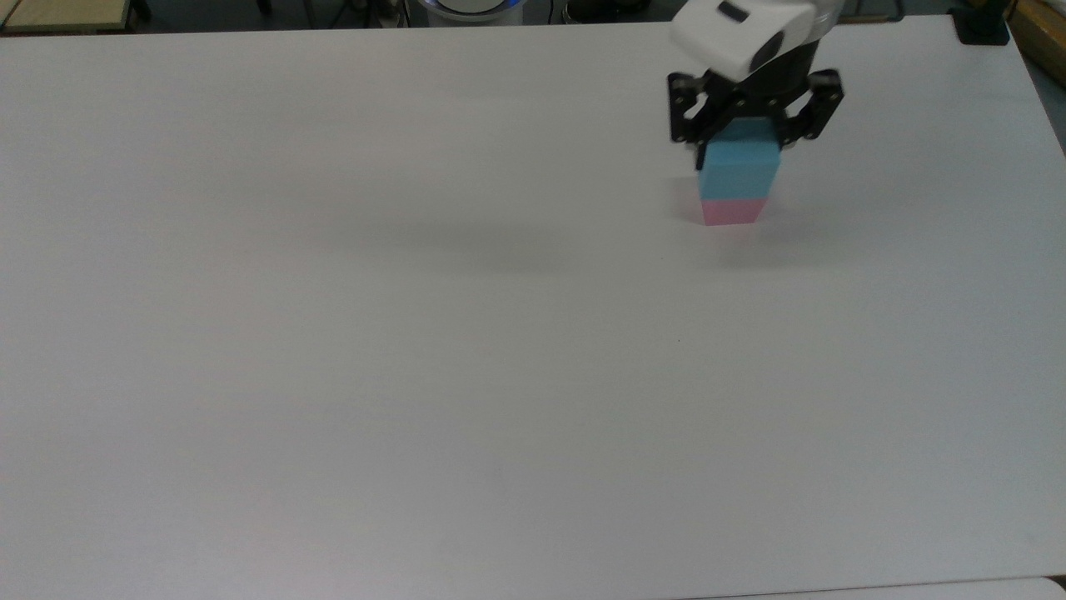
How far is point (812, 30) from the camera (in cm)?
50.9
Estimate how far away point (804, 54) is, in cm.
53.8
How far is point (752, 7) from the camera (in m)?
0.49
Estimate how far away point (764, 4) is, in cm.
48.6
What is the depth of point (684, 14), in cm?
50.2
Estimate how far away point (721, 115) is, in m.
0.61
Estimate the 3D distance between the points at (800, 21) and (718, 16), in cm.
5.4
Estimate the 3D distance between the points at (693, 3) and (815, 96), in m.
0.17
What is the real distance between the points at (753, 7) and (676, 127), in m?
0.16
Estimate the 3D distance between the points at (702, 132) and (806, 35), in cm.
14.5
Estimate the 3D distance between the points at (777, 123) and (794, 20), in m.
0.14
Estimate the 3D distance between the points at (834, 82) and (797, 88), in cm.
3.2
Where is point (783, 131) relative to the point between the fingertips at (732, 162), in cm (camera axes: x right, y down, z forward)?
2.9, -1.7, -5.5
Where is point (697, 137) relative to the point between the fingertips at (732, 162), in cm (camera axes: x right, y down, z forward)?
-4.3, -1.4, -4.7
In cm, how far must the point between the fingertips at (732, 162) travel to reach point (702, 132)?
6.7
